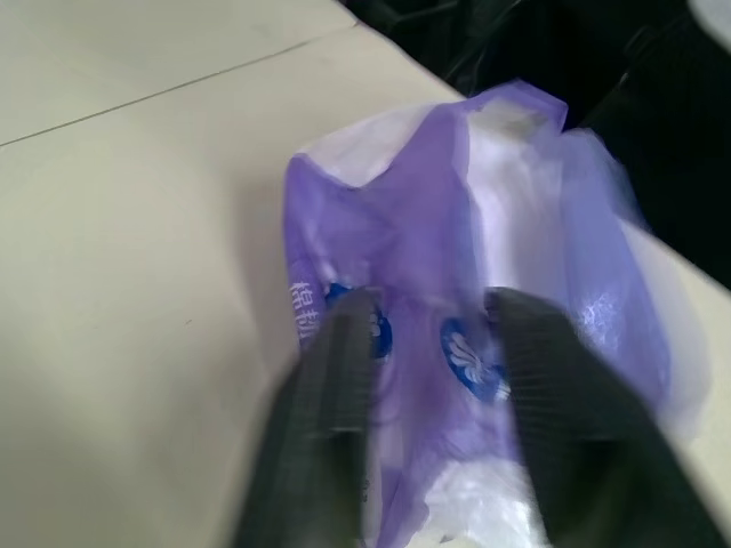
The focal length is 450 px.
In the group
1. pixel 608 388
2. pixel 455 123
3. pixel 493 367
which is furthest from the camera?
pixel 455 123

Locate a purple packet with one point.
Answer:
[479,228]

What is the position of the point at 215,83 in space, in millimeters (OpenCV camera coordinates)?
(-73, -97, 228)

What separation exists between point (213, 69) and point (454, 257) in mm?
190

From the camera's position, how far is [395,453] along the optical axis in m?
0.099

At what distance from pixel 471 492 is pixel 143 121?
194mm

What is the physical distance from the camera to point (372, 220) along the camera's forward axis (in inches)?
5.19

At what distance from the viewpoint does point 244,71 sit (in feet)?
0.789

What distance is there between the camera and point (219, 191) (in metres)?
0.183

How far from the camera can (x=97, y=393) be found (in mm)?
127

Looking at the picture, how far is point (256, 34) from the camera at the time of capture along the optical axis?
264mm

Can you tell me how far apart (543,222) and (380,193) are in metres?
0.048

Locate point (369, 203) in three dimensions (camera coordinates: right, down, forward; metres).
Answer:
(0.003, -0.021, 0.135)

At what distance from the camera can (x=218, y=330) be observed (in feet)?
0.488

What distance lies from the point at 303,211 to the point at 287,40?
179mm

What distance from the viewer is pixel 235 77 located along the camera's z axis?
23.6 centimetres

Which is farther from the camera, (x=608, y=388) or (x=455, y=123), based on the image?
(x=455, y=123)

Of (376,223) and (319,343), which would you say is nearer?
(319,343)
